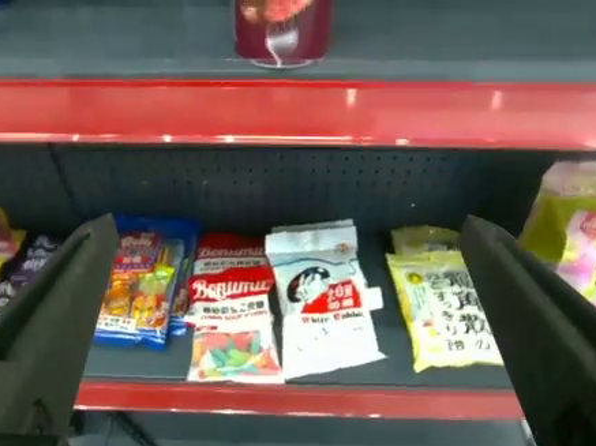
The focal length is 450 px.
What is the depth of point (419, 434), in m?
0.926
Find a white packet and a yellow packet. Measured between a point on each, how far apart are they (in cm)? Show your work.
White packet: pixel (330, 340), depth ≈ 60.3 cm
Yellow packet: pixel (442, 313), depth ≈ 63.1 cm
Difference across the image ≈ 16.4 cm
Depth difference = 63.1 - 60.3 = 2.8 cm
Distance = sqrt(difference across the image^2 + depth difference^2) = sqrt(16.4^2 + 2.8^2) = 16.6 cm
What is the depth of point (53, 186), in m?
0.734
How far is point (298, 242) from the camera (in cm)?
68.2
